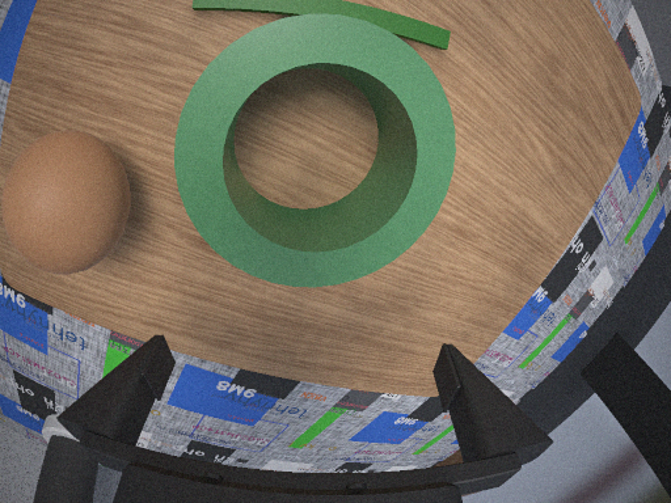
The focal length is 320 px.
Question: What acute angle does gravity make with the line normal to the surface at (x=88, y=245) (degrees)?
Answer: 50 deg

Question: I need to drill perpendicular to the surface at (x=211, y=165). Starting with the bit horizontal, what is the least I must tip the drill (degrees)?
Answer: 90 deg

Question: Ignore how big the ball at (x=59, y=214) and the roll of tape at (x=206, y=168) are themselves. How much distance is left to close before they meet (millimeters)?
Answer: 31 mm

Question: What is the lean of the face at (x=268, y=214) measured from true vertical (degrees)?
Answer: 0 deg

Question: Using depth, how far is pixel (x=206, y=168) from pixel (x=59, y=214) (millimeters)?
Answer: 61 mm

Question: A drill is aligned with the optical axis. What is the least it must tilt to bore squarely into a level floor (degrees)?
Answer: 33 deg

